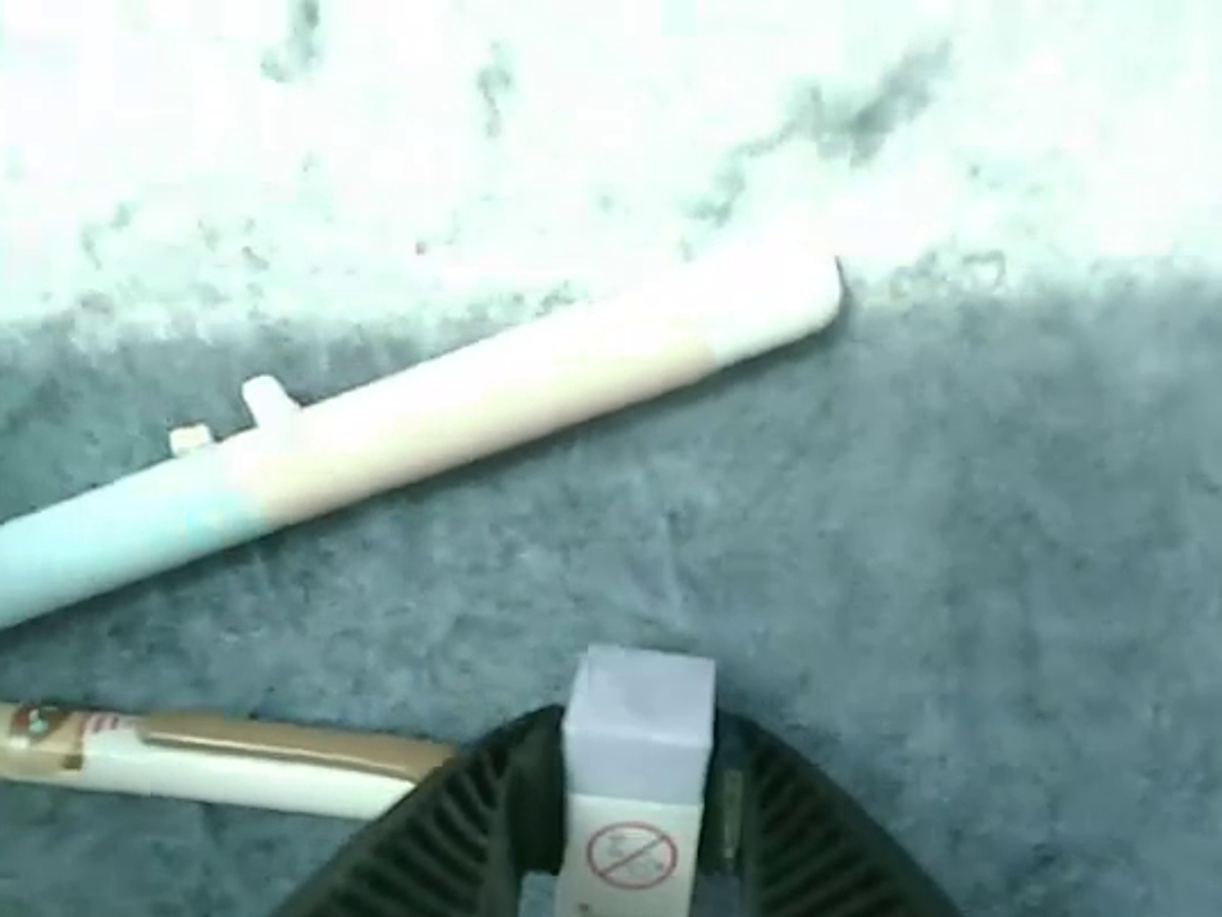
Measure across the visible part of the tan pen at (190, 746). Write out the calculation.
True span ≈ 1.1 cm
Edge pixels: (186, 797), (194, 715)
Span in the image = √((194 - 186)² + (797 - 715)²) = 82 px
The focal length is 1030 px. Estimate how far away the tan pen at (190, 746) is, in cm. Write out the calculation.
Depth = focal length × true span / span in the image = 1030 × 1.1 / 82 = 13.8 cm
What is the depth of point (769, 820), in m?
0.11
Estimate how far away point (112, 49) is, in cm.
11.0
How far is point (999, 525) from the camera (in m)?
0.13
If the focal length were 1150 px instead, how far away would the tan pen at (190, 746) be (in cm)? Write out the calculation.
Depth = focal length × true span / span in the image = 1150 × 1.1 / 82 = 15.4 cm
